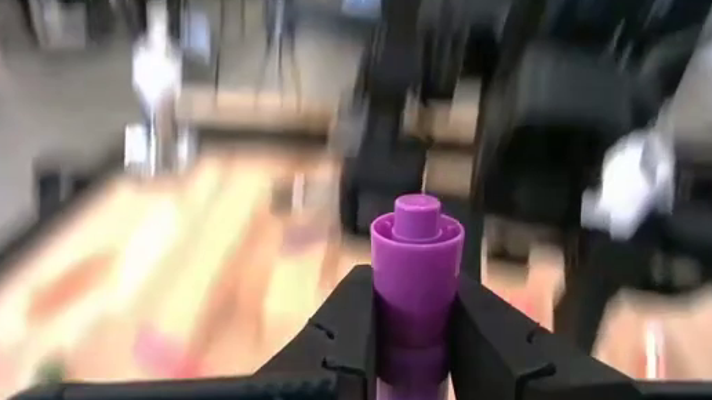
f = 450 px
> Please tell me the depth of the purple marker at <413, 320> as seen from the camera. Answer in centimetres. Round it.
About 9 cm.
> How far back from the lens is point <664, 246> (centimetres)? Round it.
About 19 cm from the camera.
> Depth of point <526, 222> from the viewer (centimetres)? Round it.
Its depth is about 21 cm.
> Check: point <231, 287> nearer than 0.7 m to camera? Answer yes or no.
Yes.
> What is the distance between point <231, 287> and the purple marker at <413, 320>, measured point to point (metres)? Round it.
Approximately 0.38 m.
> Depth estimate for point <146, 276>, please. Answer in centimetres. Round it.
I'd estimate 45 cm.
